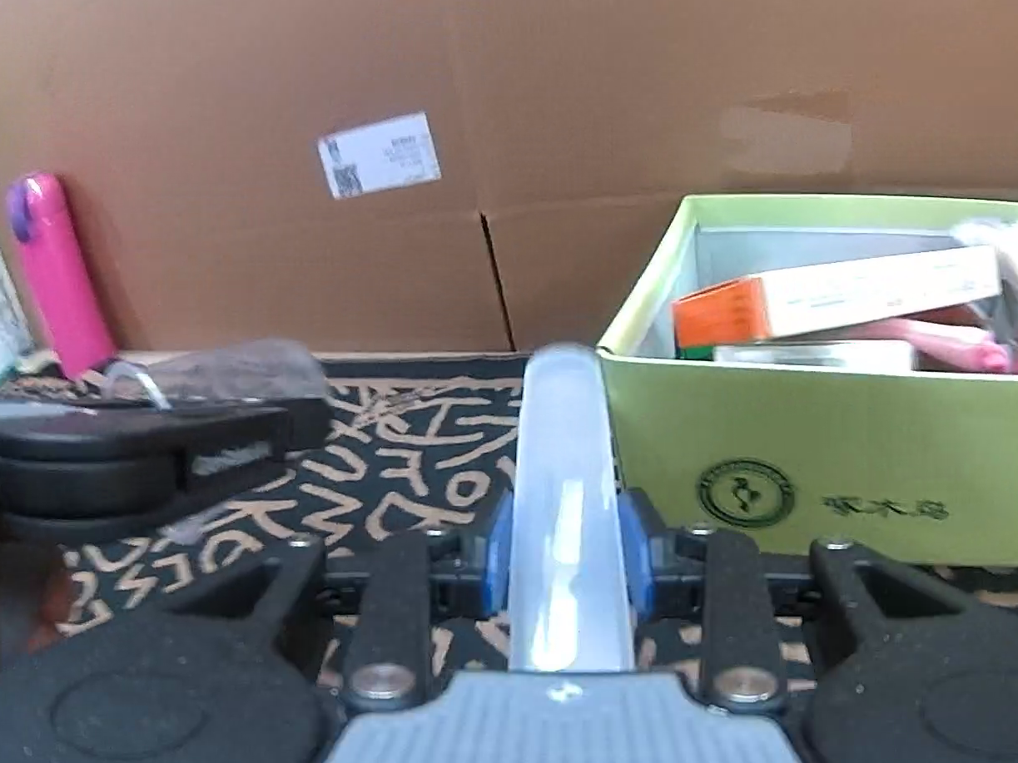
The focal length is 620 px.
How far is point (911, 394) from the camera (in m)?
0.158
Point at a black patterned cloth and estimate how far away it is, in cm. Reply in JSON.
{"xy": [395, 463], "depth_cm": 32.6}
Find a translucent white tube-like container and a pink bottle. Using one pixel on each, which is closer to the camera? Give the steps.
Translucent white tube-like container: pixel (566, 480), depth ≈ 12.8 cm
Pink bottle: pixel (58, 272), depth ≈ 43.4 cm
Depths: 12.8 < 43.4
Answer: translucent white tube-like container
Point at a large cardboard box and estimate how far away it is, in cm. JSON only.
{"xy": [562, 64], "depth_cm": 28.9}
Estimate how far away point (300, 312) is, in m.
0.408
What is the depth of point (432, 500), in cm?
29.9
